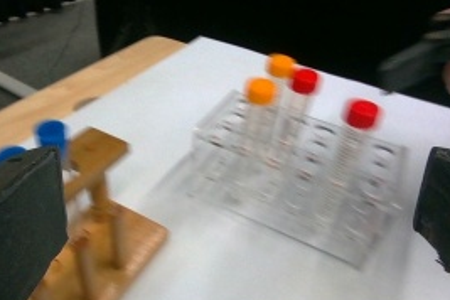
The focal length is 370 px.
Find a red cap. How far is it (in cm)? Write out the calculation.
Location: (363, 110)
Edge pixels: (348, 109), (377, 119)
Size in the image = √((377 - 348)² + (119 - 109)²) = 31 px
True size ≈ 1.8 cm
Depth = focal length · true size / size in the image = 370 · 1.8 / 31 = 21.5 cm
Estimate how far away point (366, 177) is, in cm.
26.4
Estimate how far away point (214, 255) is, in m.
0.284
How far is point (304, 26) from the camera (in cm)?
107.6
